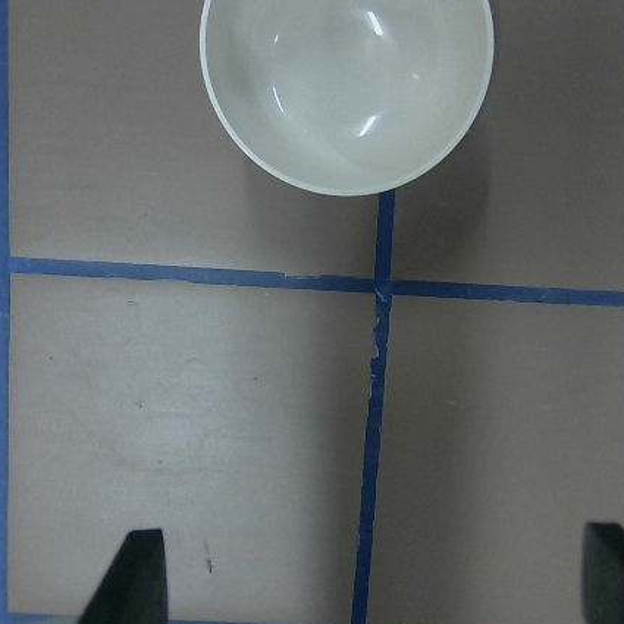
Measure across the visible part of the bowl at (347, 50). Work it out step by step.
True size ~ 14.8 cm
Opposite edges: (201, 68), (491, 68)
Size in the image = 491 - 201 = 290 px
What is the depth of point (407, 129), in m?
0.400
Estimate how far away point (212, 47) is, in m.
0.353
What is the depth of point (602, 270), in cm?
43.7
